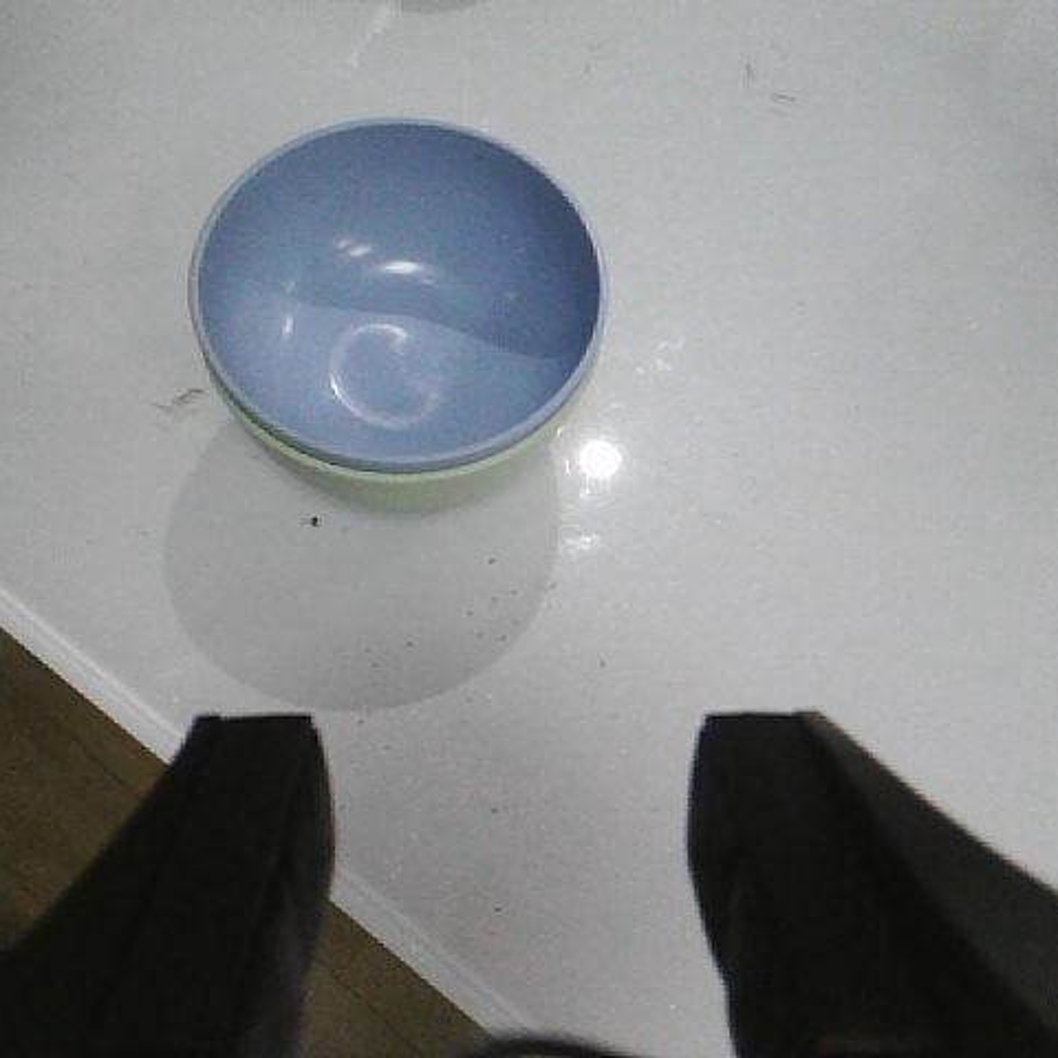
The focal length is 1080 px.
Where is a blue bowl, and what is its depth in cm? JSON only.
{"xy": [395, 292], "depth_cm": 40.9}
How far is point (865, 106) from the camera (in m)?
0.51
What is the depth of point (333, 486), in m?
0.36
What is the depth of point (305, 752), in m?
0.10
